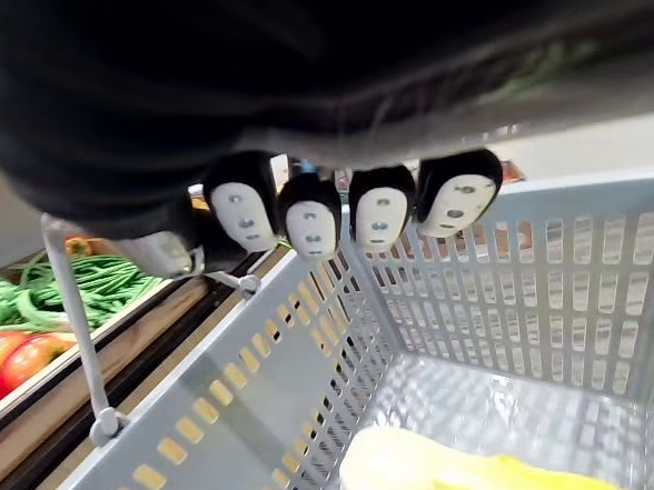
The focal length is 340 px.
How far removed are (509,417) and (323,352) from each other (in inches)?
6.23

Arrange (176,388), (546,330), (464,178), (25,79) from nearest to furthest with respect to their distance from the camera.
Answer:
(25,79) < (464,178) < (176,388) < (546,330)

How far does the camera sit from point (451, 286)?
0.931ft

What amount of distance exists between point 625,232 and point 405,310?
174 millimetres

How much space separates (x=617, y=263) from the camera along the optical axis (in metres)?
0.229

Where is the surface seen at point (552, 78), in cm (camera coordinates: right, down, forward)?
(3.1, -2.3, 5.0)

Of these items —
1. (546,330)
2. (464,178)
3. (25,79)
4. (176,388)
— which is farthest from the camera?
(546,330)

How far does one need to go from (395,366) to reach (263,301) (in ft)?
0.638

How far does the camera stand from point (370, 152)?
64 millimetres

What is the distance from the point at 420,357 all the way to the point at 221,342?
23.1 centimetres

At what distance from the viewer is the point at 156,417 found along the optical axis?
172mm

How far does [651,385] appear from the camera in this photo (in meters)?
0.262

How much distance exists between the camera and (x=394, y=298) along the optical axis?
329mm

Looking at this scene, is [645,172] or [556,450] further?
[556,450]

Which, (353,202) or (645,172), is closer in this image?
(353,202)

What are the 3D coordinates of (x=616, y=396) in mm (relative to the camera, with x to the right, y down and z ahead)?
(237, 124, 281)

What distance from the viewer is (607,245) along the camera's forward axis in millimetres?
226

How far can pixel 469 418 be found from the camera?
0.285 meters

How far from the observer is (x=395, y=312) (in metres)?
0.342

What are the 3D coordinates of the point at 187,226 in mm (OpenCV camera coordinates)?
(-37, -5, 88)

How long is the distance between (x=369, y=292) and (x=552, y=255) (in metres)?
0.153

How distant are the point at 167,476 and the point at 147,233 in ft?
0.545
